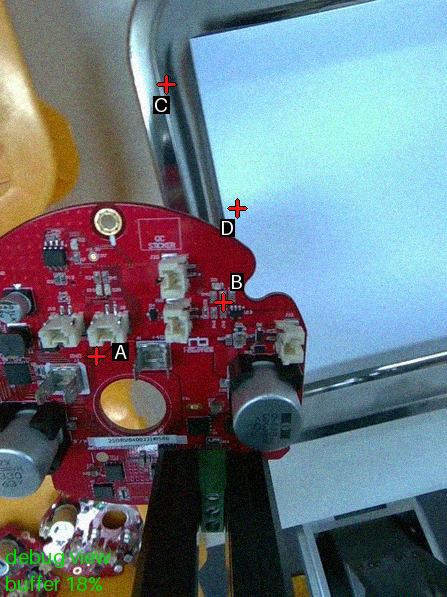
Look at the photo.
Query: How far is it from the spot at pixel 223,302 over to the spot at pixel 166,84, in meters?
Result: Approx. 0.126 meters
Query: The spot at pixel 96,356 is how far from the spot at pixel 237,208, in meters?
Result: Approx. 0.133 meters
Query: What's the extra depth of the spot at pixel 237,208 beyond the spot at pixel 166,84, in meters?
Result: Approx. 0.037 meters
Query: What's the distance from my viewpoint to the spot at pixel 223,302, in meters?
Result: Approx. 0.094 meters
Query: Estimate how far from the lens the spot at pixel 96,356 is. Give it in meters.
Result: Approx. 0.098 meters
